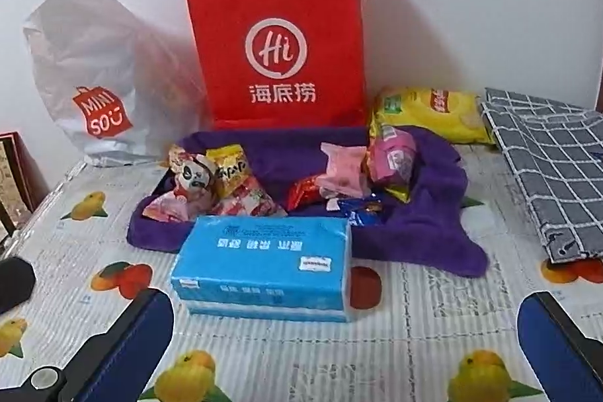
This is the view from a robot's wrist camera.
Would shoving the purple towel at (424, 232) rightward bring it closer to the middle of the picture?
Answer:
no
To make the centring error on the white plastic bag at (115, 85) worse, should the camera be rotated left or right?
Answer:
right
